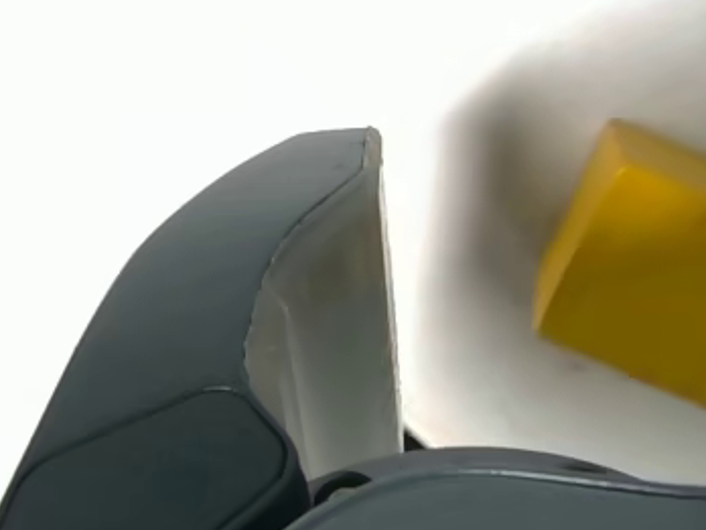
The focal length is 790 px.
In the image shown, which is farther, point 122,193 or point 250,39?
point 122,193

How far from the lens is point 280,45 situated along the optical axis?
193 mm

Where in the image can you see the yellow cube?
(674, 262)

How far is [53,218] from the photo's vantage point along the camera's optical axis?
23.0 cm

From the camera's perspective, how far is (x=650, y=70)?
173 mm

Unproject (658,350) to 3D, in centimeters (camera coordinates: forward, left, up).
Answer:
(15.8, -6.1, -1.7)

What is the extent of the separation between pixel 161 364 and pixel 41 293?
17.8 cm

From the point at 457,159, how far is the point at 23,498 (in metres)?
0.142

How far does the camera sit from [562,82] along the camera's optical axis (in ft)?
0.587

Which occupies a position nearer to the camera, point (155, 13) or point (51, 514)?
point (51, 514)

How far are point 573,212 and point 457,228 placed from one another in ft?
0.101

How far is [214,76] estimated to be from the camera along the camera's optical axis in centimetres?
20.1

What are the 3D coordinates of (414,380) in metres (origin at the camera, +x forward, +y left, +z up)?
(0.219, -0.017, -0.031)

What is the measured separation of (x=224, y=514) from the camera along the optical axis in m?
0.066

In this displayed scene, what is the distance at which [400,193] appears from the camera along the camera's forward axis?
200 millimetres

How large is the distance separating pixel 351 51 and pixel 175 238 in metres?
0.107

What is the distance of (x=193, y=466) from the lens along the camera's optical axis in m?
0.070
